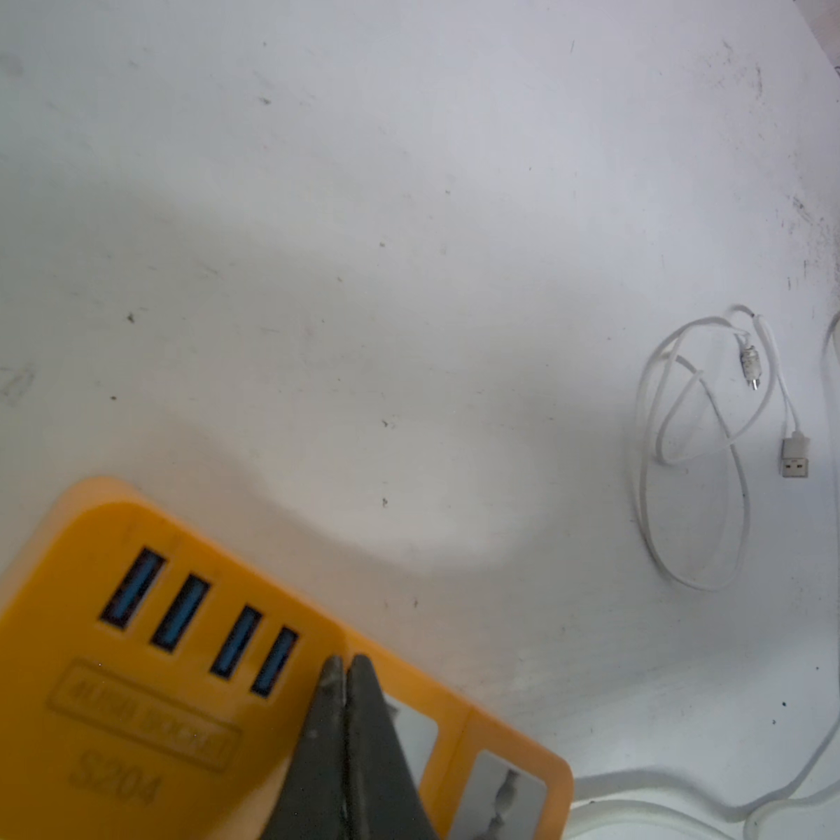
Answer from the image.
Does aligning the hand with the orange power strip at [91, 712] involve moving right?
no
